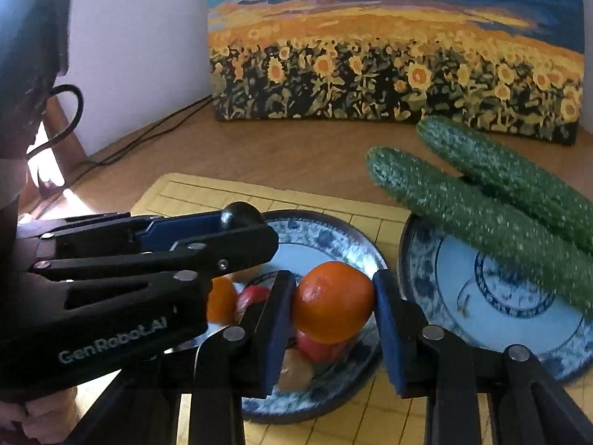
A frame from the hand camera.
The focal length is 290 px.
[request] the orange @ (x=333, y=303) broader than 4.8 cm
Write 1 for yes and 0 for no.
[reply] 0
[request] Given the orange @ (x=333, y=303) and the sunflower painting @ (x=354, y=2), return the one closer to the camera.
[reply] The orange.
